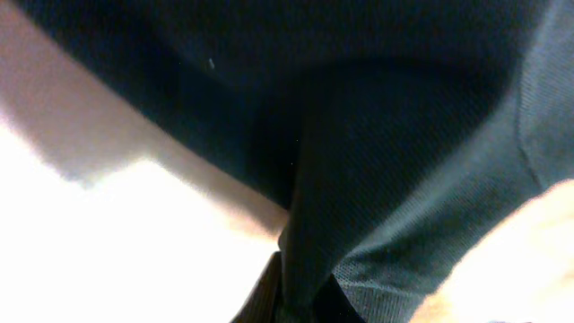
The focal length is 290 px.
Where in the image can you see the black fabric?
(404,179)

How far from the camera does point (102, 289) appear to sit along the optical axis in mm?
97

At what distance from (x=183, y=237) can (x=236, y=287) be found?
4.0 cm

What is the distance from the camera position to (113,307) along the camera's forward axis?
4.07 inches

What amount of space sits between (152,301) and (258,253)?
0.044m

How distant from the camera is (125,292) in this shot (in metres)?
0.101

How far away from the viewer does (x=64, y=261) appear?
8.5cm

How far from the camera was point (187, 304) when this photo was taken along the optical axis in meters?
0.117

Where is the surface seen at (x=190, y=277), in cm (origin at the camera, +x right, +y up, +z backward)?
(-3.6, -4.3, -10.7)

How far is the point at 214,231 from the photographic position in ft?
0.319

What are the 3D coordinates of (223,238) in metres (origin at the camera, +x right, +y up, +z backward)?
(-0.023, -0.026, -0.101)

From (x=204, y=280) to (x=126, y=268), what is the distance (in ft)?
0.093

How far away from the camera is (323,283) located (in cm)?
6.9

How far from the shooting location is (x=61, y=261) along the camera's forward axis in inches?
3.34
